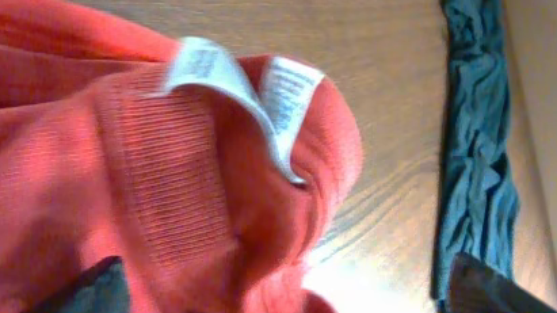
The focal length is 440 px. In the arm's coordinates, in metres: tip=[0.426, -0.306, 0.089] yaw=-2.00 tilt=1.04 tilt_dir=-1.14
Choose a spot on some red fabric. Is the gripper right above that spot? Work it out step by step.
Red fabric: at (38, 170)
Where the gripper would land: (193, 270)
Error right in the picture ≈ -0.038 m
Error up in the picture ≈ 0.023 m
Picture right, in the arm's axes = (cos(yaw), sin(yaw)) = (cos(-2.00), sin(-2.00)) = (-0.416, -0.909)
Picture up, in the arm's axes = (-sin(yaw), cos(yaw)) = (0.909, -0.416)
Move = error right × picture right + error up × picture up = -0.038 × (-0.416, -0.909) + 0.023 × (0.909, -0.416) = (0.037, 0.025) m
Target = tip + move = (0.426, -0.306) + (0.037, 0.025) = (0.463, -0.281) m
Distance to move = √(0.037² + 0.025²) = 0.045 m
Lined up (within 0.02 m)? 0.045 ≥ 0.02, so no
